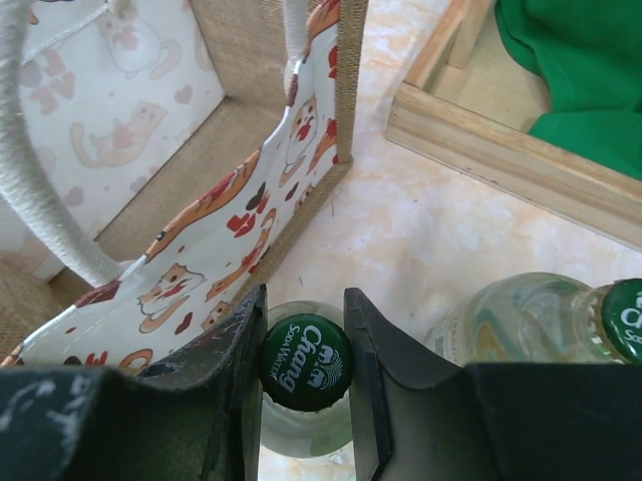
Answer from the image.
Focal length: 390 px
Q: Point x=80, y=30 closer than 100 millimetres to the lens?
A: No.
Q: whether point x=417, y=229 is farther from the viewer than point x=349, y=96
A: Yes.
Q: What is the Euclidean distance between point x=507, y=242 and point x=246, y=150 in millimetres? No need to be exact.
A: 218 millimetres.
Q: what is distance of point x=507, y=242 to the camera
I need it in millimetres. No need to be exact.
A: 299 millimetres.
